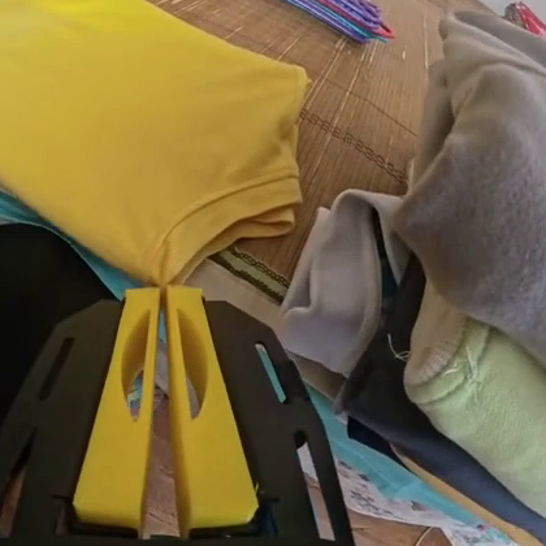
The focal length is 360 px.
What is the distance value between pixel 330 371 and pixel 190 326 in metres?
0.139

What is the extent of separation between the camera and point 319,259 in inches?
8.32

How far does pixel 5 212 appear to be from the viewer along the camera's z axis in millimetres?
182

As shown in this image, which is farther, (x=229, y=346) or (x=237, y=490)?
(x=229, y=346)

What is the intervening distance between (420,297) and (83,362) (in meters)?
0.152

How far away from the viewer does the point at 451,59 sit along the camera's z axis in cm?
12.7

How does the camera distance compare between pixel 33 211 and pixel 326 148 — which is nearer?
pixel 33 211

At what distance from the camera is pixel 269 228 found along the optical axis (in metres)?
0.234

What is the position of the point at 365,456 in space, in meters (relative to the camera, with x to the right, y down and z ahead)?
(0.074, 0.130, 0.248)

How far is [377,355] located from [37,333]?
6.48 inches

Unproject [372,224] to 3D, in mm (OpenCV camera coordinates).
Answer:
(64, -31, 233)

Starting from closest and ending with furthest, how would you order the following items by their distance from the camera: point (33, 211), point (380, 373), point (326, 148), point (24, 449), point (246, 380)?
point (24, 449), point (246, 380), point (380, 373), point (33, 211), point (326, 148)

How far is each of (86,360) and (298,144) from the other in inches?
10.26

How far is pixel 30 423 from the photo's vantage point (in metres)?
0.060

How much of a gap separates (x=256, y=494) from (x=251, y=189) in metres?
0.183

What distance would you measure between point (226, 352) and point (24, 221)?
0.572 ft

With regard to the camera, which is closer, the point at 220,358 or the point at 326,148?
the point at 220,358

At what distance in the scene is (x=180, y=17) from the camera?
347 mm

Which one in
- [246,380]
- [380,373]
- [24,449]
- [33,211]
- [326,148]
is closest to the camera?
[24,449]

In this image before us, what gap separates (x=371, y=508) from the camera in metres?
0.393

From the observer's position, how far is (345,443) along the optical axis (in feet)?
0.801

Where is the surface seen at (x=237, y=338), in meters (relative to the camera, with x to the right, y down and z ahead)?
(-0.009, 0.017, 0.097)

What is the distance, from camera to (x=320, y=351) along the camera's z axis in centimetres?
20.5
